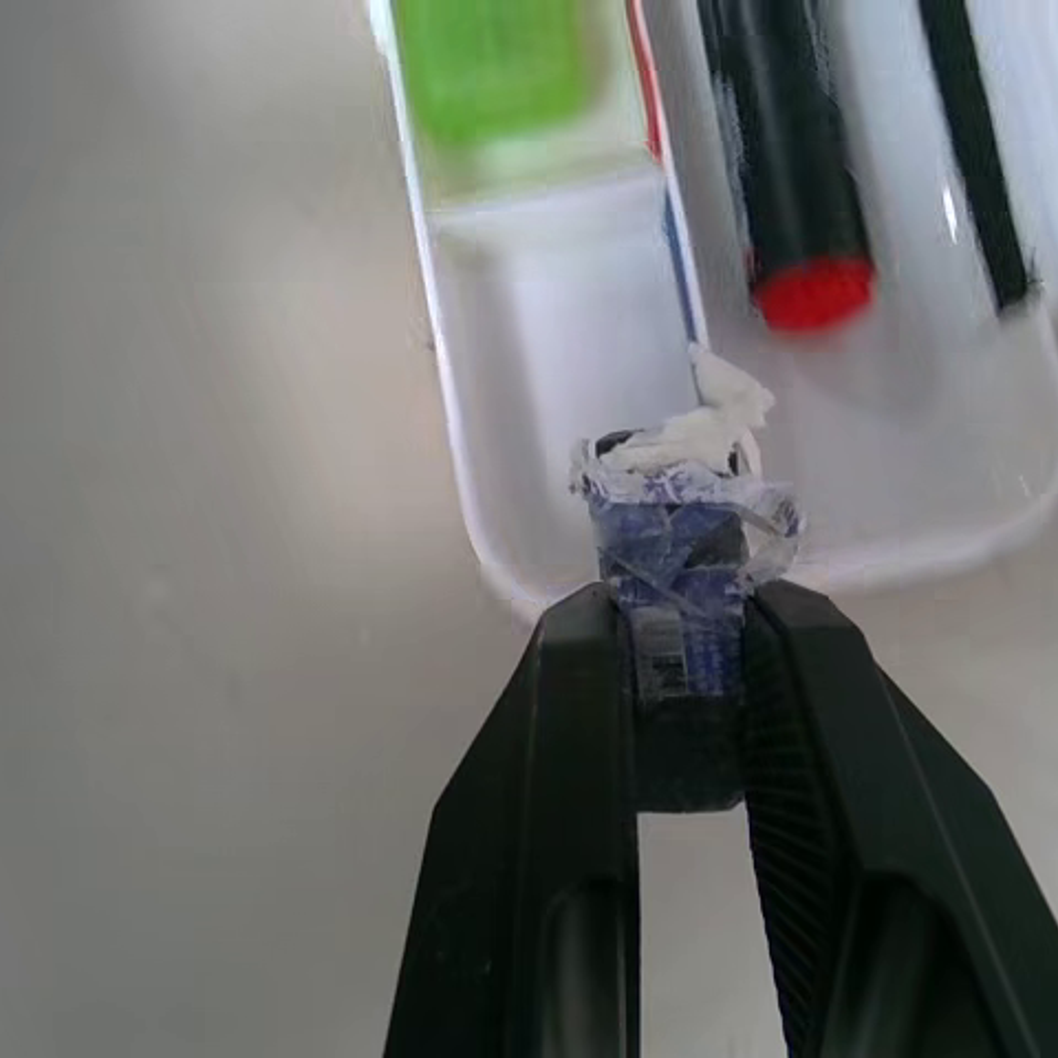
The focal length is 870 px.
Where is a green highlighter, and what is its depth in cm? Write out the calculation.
Location: (497, 67)
Endpoints: (404, 73), (589, 73)
Span in the image = 589 − 404 = 185 px
Physical span ≈ 2.9 cm
Distance = focal length × physical span / span in the image = 870 × 2.9 / 185 = 13.6 cm
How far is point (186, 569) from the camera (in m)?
0.139
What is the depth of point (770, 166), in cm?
13.1
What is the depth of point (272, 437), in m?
0.139
